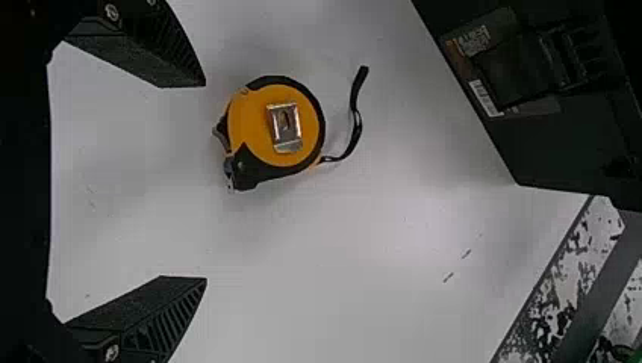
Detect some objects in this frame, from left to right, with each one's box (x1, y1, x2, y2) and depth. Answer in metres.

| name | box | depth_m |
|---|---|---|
| yellow tape measure | [213, 67, 369, 191] | 0.229 |
| black electronic device | [413, 0, 642, 212] | 0.267 |

